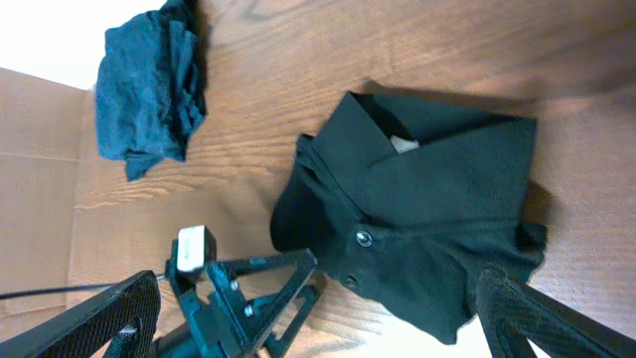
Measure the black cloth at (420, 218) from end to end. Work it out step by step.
Physical span ≈ 22.2 cm
Opposite edges: (282, 194), (545, 241)
Span in the image = √((545 - 282)² + (241 - 194)²) = 267 px
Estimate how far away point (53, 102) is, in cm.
86.2
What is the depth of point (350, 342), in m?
0.31
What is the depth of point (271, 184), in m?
0.40
